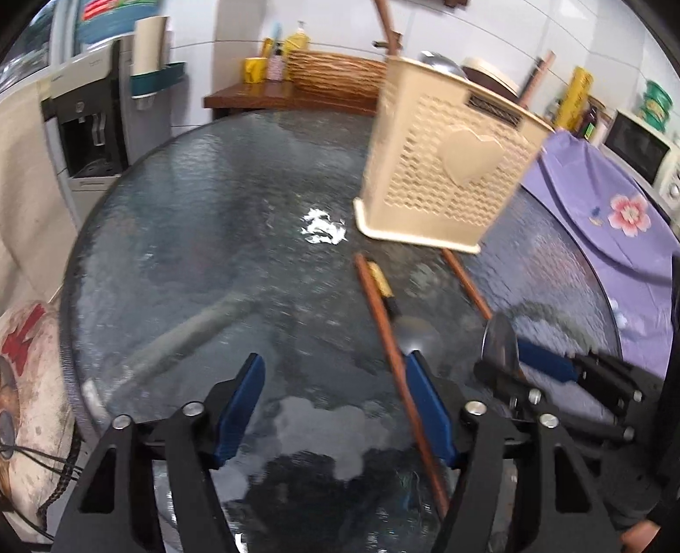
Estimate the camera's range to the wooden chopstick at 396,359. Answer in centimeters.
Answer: 16.1 cm
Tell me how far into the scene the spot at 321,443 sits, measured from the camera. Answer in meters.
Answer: 0.123 m
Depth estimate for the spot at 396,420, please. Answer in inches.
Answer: 5.4 in
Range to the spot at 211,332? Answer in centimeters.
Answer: 15.5 cm
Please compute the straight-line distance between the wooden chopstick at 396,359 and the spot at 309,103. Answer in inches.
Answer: 27.6 in
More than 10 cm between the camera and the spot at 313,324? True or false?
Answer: True
